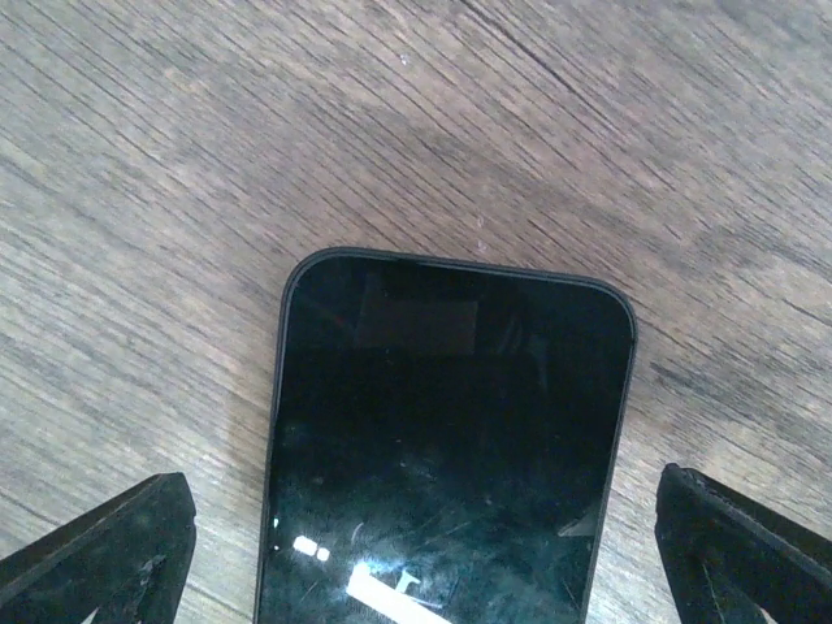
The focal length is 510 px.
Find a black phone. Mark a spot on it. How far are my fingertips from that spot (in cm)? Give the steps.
Where the fingertips would meet: pixel (424, 502), depth ~ 9.5 cm
Black phone: pixel (441, 441), depth ~ 10.5 cm
Ahead = object depth - fingertip depth = 10.5 - 9.5 = 1.0 cm
Right of the fingertips ~ 0.4 cm
Down from the fingertips ~ -0.9 cm
Total distance = sqrt(ahead**2 + right**2 + down**2) = sqrt(1.0**2 + 0.4**2 + (-0.9)**2) = 1.4 cm
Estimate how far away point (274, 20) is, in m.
0.100
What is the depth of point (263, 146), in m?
0.103
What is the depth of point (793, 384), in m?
0.110
